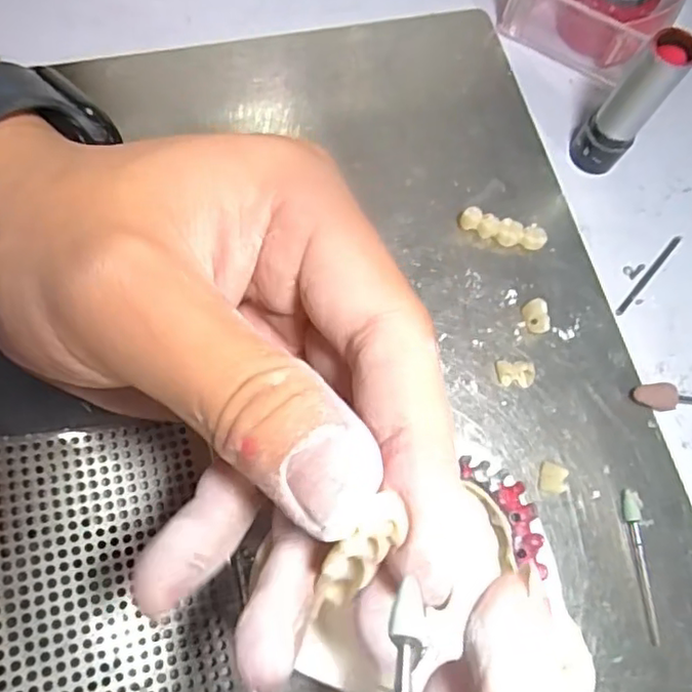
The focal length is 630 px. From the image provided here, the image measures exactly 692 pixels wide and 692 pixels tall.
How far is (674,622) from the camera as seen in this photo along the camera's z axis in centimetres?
20.4

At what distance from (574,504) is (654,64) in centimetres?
14.8

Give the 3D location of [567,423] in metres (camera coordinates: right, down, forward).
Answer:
(0.076, 0.027, 0.221)

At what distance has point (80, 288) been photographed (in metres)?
0.111

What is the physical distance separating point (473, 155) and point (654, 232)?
0.252ft

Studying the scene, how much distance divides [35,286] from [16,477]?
0.086 metres

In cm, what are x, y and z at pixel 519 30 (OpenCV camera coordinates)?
(7.5, -13.8, 27.4)

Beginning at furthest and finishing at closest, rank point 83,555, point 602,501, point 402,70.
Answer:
point 402,70 > point 602,501 > point 83,555

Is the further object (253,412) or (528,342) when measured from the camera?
(528,342)

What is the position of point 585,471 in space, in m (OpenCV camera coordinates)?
(0.081, 0.042, 0.216)

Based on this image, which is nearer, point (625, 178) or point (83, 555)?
point (83, 555)

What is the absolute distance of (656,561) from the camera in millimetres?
209

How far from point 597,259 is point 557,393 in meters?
0.058

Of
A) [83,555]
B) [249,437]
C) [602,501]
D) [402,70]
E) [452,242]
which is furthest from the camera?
[402,70]

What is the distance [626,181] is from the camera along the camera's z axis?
25.5 centimetres

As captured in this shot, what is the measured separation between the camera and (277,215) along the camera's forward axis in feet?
0.419

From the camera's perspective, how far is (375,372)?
0.116 m

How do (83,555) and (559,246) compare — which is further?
(559,246)

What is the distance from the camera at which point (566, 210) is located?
248 millimetres

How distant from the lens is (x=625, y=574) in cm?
20.7

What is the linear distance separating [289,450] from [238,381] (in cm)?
1.5

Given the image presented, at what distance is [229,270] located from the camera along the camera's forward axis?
130 millimetres
